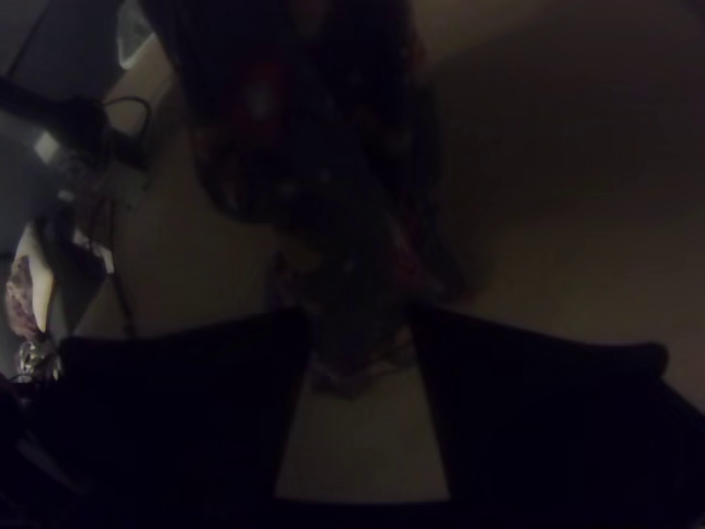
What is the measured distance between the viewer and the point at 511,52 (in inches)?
8.75

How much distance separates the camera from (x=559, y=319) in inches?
7.81

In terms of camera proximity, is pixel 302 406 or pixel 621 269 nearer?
pixel 621 269

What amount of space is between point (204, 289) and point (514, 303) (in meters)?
0.268

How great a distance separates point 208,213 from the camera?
0.310m

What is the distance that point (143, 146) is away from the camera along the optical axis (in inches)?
14.42

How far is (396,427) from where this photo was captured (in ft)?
0.753

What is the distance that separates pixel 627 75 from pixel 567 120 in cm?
8.9

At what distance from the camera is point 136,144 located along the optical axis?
1.170ft

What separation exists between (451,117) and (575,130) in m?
0.101

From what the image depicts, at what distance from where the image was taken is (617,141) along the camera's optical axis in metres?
0.188

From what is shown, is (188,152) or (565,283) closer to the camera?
(565,283)

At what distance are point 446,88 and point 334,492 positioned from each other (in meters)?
0.351

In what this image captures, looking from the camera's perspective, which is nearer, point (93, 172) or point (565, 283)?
point (565, 283)

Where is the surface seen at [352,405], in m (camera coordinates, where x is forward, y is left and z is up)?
(0.242, 0.000, -0.108)

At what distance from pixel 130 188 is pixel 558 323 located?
1.526 ft

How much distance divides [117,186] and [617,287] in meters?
0.513

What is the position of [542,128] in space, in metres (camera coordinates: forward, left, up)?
(0.211, -0.145, 0.100)

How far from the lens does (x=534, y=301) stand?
20.6cm

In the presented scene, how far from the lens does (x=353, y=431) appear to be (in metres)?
0.240

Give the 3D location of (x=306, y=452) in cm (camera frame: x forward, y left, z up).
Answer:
(25.1, 3.9, -16.0)
